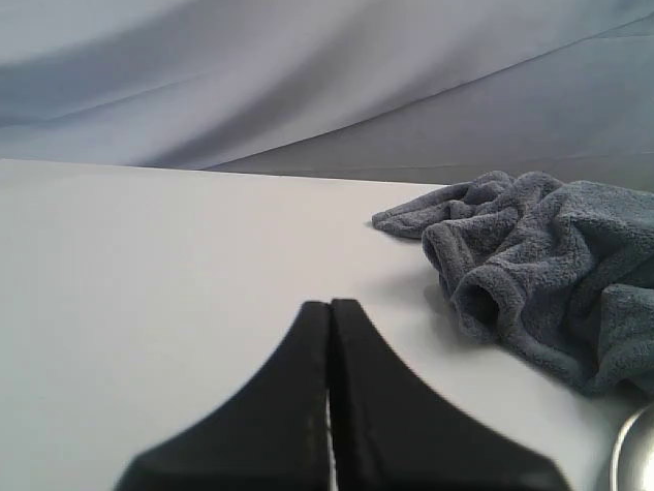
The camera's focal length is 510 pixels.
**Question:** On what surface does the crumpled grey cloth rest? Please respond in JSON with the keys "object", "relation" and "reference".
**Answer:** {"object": "crumpled grey cloth", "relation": "on", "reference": "pale tabletop"}

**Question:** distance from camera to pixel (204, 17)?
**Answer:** Roughly 80.2 centimetres.

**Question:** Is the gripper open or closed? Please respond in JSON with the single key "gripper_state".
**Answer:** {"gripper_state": "closed"}

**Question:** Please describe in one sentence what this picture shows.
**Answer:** The picture shows a pale tabletop with a crumpled grey cloth on the right, part of a rounded metallic-looking object at the lower right edge, a dark gripper in the foreground, and a light grey fabric-like backdrop behind the table.

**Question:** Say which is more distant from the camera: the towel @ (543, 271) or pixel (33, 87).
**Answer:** Pixel (33, 87) is the farther one.

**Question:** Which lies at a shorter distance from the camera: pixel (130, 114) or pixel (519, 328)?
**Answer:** Pretty sure it's pixel (519, 328).

